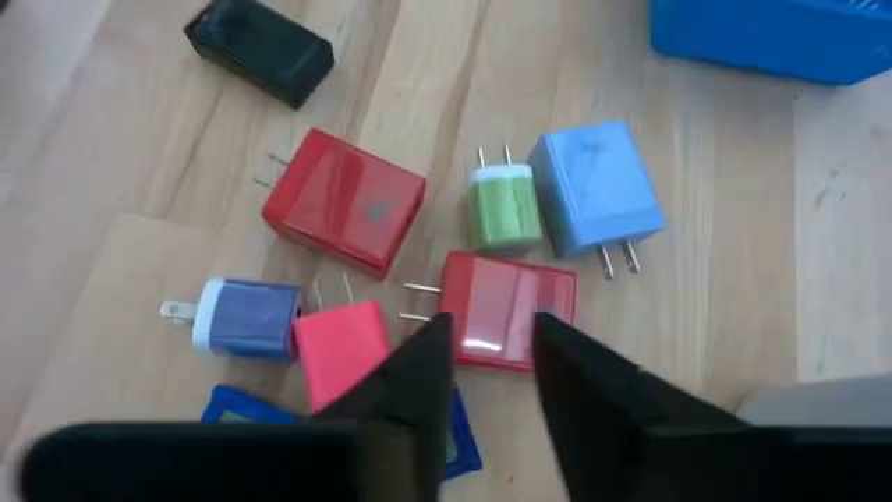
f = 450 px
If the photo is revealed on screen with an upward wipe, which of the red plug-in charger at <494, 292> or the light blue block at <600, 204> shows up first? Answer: the red plug-in charger
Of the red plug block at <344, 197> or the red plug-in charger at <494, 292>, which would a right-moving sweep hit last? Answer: the red plug-in charger
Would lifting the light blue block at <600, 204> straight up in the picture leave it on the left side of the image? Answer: no
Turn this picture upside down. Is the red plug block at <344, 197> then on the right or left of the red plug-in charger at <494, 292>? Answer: right
